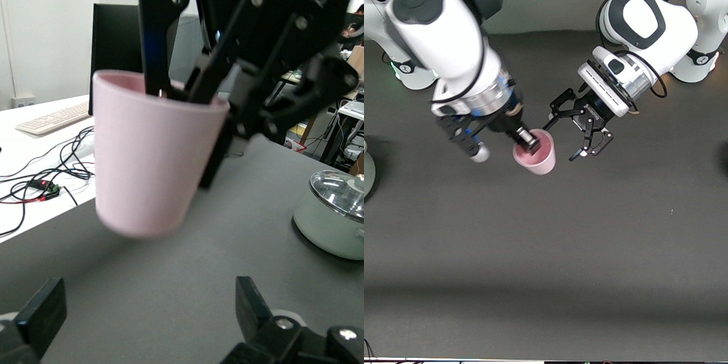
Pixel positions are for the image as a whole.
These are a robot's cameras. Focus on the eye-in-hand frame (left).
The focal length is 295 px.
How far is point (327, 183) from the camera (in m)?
0.788
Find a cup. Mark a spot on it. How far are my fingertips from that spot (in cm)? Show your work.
Where the fingertips would meet: pixel (151, 296), depth ~ 16.4 cm
Cup: pixel (152, 151), depth ~ 16.6 cm
Ahead = object depth - fingertip depth = 16.6 - 16.4 = 0.2 cm
Right of the fingertips ~ 0.0 cm
Down from the fingertips ~ -8.1 cm
Straight-line distance = sqrt(ahead**2 + right**2 + down**2) = sqrt(0.2**2 + 0.0**2 + (-8.1)**2) = 8.1 cm
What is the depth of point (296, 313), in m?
0.614
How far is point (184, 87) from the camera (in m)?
0.198
